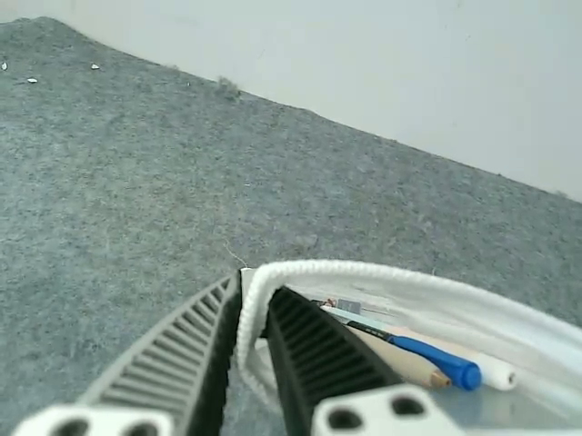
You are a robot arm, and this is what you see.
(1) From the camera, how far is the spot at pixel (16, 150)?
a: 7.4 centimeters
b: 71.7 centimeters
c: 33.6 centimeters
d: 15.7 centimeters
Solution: c
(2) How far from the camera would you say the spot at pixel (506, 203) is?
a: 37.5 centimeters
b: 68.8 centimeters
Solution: a
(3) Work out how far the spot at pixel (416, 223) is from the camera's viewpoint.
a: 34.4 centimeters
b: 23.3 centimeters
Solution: a
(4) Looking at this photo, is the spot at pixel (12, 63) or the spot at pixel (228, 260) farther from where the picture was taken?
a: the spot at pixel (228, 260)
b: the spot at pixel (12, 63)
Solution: b
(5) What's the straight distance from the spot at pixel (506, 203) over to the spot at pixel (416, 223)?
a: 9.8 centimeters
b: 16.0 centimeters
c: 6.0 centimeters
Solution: a
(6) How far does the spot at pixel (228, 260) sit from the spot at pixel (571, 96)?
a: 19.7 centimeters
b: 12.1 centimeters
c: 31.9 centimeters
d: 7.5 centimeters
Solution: c
